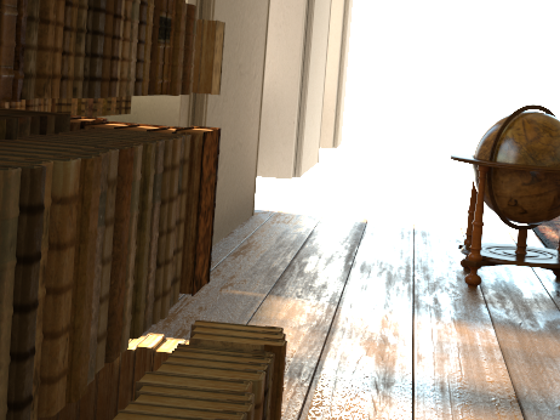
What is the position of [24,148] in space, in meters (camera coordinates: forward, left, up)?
(2.75, 0.64, 0.16)

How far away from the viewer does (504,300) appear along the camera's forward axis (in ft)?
25.7

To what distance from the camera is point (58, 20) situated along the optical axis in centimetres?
227

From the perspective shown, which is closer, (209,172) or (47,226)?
(47,226)

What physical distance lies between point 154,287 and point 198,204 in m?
0.49

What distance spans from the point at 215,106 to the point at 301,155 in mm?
7456

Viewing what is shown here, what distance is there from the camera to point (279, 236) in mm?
10192

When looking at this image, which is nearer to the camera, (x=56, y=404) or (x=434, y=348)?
(x=56, y=404)

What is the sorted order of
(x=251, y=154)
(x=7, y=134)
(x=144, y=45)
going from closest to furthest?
(x=144, y=45) → (x=7, y=134) → (x=251, y=154)

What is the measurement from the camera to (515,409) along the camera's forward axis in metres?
5.16

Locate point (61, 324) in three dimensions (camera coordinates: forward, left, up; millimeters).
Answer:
(2480, 489, -256)

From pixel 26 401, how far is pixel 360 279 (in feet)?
19.9

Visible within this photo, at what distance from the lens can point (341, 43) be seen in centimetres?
2360

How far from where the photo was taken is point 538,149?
8.09 meters

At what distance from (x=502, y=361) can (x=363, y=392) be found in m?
1.16

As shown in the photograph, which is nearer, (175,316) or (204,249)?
(204,249)

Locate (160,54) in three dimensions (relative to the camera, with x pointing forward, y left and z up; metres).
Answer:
(3.16, 0.35, 0.46)

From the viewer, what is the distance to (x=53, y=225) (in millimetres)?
2426

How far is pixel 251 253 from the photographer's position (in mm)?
9123

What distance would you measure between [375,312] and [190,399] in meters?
4.10

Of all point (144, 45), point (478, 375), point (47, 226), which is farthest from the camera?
point (478, 375)

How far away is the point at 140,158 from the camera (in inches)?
120

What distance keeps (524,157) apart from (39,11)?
20.8 ft
